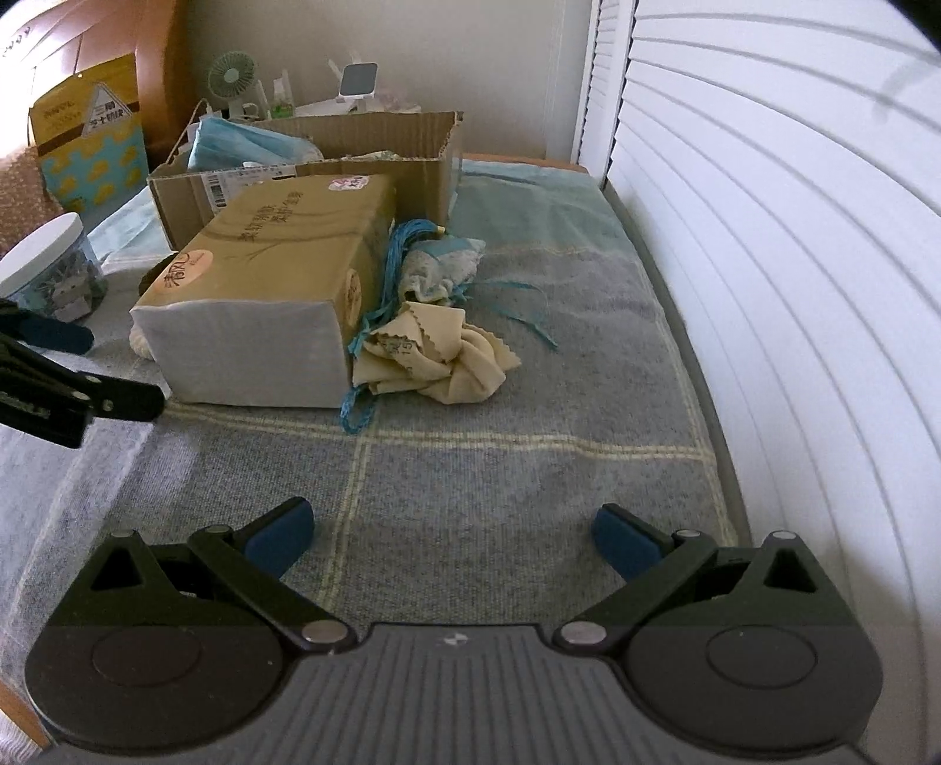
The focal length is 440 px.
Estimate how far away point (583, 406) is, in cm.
18.7
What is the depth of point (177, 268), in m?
0.16
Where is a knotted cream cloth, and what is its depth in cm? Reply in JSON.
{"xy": [426, 352], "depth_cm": 17.5}
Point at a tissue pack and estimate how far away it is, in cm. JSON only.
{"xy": [253, 317], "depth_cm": 14.7}
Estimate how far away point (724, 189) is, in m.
0.19
